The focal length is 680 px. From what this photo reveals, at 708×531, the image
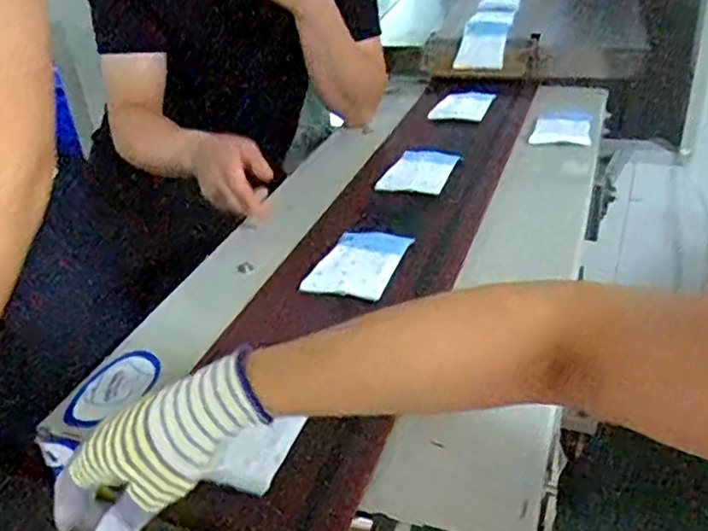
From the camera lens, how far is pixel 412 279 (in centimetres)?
100.4

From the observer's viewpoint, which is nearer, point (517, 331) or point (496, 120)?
point (517, 331)

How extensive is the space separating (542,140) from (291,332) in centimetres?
55.2

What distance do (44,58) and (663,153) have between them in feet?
3.838

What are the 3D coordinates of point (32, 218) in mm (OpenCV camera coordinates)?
(-258, -37, 544)

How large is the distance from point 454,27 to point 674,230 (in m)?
0.925

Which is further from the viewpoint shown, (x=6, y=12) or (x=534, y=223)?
(x=534, y=223)

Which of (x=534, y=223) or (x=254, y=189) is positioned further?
(x=534, y=223)

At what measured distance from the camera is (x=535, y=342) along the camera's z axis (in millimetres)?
369

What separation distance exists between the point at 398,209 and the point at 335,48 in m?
0.249

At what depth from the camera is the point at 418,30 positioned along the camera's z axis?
2.098 metres

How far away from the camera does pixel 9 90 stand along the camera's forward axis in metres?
0.511

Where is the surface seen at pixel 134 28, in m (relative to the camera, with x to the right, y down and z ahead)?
(-0.372, -0.402, 1.150)

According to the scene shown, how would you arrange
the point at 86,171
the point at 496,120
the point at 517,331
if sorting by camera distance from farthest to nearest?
1. the point at 496,120
2. the point at 86,171
3. the point at 517,331

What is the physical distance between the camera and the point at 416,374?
398 millimetres

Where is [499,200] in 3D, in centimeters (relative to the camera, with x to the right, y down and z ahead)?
(27.5, -12.4, 128.3)

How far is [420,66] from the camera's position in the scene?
4.015ft

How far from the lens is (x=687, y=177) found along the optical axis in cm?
115.1

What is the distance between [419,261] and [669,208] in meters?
0.573

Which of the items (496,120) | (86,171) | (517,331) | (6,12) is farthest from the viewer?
(496,120)

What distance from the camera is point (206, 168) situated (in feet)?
2.692

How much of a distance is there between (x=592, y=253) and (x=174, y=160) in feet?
2.863

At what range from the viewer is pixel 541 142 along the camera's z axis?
1049mm
